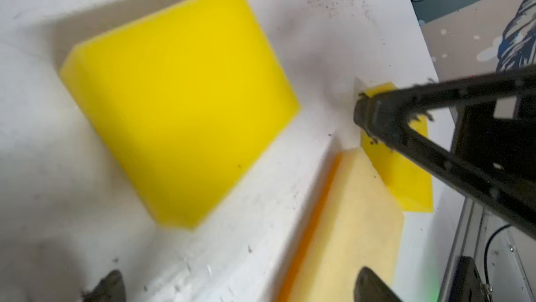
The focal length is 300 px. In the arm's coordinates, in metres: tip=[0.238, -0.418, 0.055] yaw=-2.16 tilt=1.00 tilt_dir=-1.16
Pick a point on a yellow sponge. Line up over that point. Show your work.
Yellow sponge: pixel (176, 83)
Going straight down, the gripper lands at: (168, 267)
Gap right in the picture ≈ -0.017 m, ignoring height (the point only appears right of the landing spot because of the viewpoint)
Gap up in the picture ≈ 0.065 m
Picture right, in the arm's axes = (cos(yaw), sin(yaw)) = (cos(-2.16), sin(-2.16)) = (-0.556, -0.831)
Picture up, in the arm's axes = (-sin(yaw), cos(yaw)) = (0.831, -0.556)
Move = gap right × picture right + gap up × picture up = -0.017 × (-0.556, -0.831) + 0.065 × (0.831, -0.556) = (0.063, -0.022) m
Goal = tip + move = (0.238, -0.418) + (0.063, -0.022) = (0.301, -0.440) m
Length of the move = √(0.063² + (-0.022)²) = 0.067 m
Lined up to begin with (within 0.02 m)? 0.067 ≥ 0.02, so no
